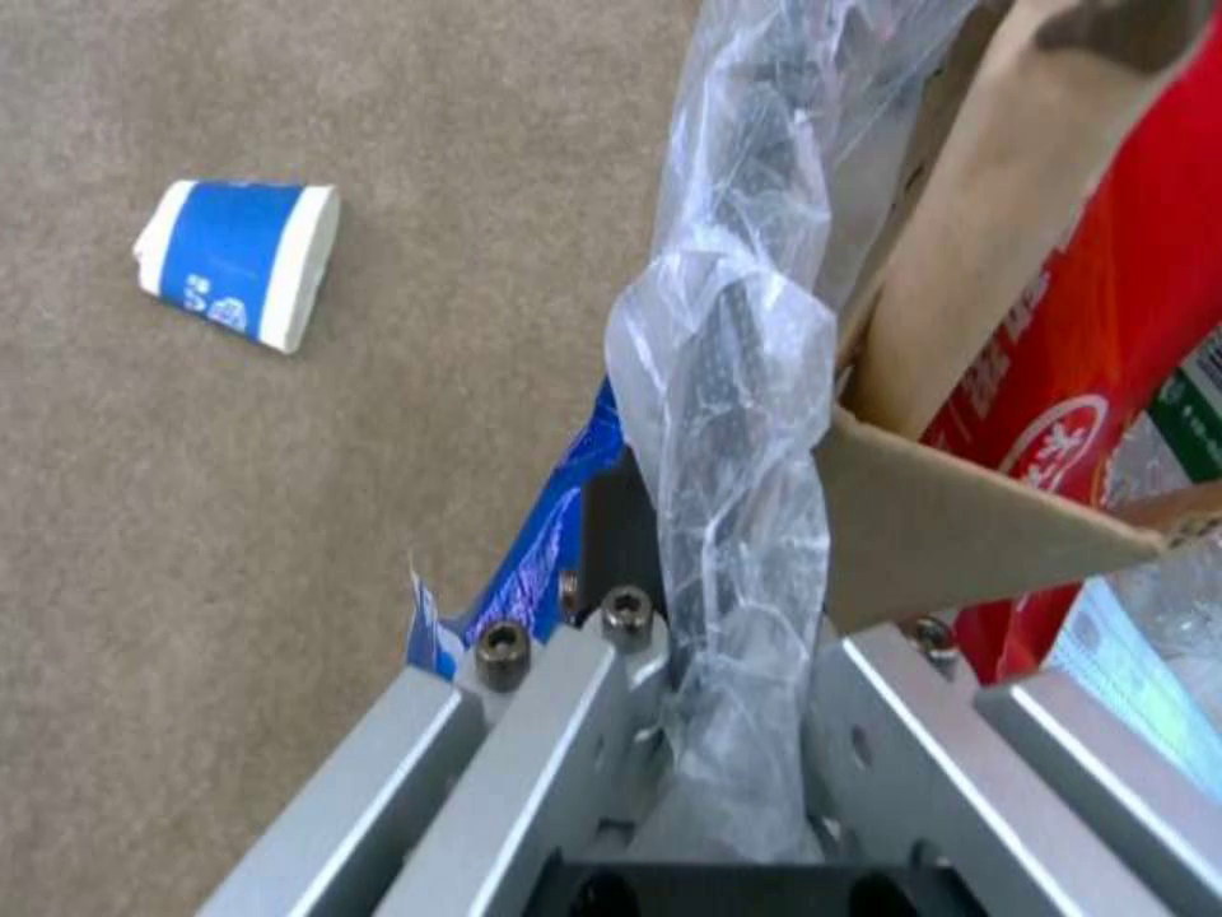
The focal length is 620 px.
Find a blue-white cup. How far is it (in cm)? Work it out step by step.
Location: (236, 252)
Opposite edges: (156, 211), (322, 275)
Size in pixels = sqrt((322 - 156)^2 + (275 - 211)^2) = 178 px
True size ≈ 12.2 cm
Depth = focal length * true size / size in pixels = 620 * 12.2 / 178 = 42.5 cm
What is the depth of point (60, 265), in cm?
44.2
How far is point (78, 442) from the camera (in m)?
0.404
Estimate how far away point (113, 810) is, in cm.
34.2
